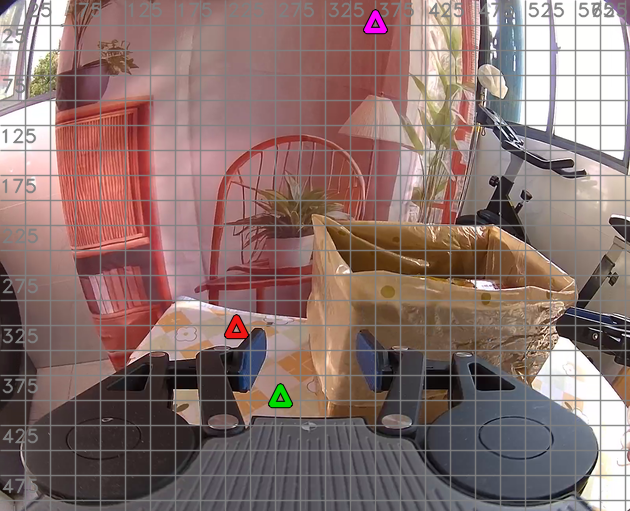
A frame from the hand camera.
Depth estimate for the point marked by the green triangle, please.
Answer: 0.375 meters
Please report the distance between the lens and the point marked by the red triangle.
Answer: 0.501 meters
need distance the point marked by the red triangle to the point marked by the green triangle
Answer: 0.168 meters
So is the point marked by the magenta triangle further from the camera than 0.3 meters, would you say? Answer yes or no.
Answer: yes
